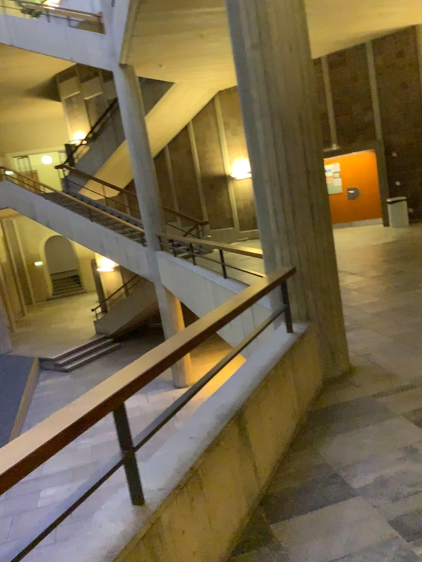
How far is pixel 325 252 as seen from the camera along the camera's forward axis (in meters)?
3.34

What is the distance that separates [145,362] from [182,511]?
0.56 metres

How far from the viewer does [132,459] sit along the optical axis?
1.59m

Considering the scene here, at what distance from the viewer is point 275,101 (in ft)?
10.2

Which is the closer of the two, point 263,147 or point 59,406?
point 59,406

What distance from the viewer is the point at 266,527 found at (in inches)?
82.0

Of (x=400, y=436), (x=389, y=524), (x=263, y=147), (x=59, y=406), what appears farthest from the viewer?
(x=263, y=147)

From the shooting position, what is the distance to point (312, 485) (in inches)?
90.4

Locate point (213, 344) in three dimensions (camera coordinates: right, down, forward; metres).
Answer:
(0.02, 0.35, 2.32)

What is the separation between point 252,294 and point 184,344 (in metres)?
0.73

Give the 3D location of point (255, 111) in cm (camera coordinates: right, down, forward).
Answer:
(31, -111, 319)

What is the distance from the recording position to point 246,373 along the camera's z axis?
2594 millimetres

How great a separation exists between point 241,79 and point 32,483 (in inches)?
109

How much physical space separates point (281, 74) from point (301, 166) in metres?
0.61

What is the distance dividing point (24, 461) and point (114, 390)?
38 centimetres

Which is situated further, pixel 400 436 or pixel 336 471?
pixel 400 436

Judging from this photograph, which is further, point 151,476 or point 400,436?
point 400,436

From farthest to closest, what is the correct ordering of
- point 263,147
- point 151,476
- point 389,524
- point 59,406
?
1. point 263,147
2. point 59,406
3. point 389,524
4. point 151,476

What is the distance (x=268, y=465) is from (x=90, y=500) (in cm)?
116

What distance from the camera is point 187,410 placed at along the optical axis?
2.23 meters

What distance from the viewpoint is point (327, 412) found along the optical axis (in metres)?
2.97

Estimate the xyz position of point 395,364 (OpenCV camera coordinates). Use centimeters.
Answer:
(142, 68, 356)

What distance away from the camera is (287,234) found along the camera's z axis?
3279 mm
